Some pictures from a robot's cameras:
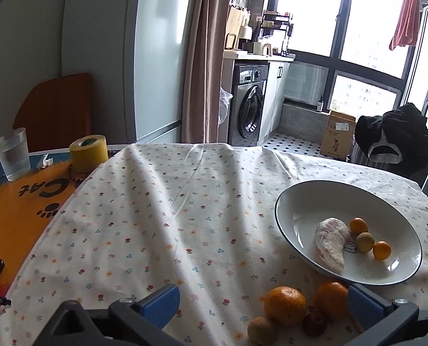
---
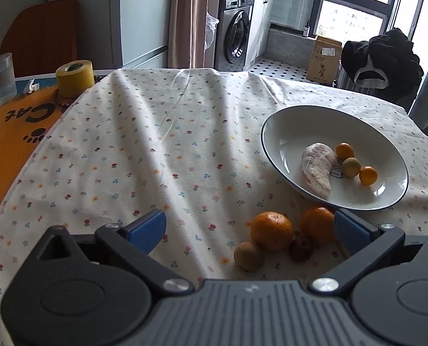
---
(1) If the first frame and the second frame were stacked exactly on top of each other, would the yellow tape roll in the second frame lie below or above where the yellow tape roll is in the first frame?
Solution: above
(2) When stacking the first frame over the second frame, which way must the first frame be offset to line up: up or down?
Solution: up
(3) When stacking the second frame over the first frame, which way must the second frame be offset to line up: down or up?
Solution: down
